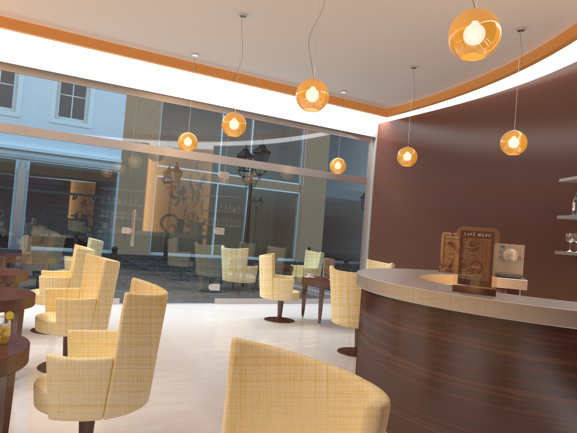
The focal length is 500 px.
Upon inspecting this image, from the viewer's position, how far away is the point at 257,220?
9.29 meters

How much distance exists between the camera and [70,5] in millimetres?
6258

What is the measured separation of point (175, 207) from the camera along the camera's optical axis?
8.53 meters

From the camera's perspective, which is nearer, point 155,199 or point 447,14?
point 447,14

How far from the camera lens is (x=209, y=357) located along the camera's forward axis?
209 inches

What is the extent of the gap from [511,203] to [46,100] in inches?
279

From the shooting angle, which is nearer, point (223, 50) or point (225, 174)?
point (223, 50)

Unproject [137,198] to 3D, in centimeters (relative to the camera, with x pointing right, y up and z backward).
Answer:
(-248, 29, -822)

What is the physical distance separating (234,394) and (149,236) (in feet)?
22.9

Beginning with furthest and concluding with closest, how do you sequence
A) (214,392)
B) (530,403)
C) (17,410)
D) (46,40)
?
(46,40) > (214,392) > (17,410) > (530,403)

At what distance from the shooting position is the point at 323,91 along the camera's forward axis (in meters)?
4.40

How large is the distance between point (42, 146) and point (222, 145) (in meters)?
2.91

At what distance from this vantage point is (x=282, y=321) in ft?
25.2

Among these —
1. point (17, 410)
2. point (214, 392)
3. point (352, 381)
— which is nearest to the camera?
point (352, 381)

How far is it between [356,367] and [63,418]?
2.31 m

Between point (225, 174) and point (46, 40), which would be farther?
point (225, 174)

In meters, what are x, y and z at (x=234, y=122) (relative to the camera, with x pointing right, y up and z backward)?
(-0.65, 1.12, -5.94)

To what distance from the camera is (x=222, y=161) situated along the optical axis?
893cm

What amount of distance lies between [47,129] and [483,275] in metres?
6.79

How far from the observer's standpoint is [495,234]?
307 cm

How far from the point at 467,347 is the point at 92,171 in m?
6.60

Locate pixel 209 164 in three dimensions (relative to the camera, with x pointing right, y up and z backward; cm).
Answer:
(-139, 92, -882)

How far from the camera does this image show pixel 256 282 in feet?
30.5
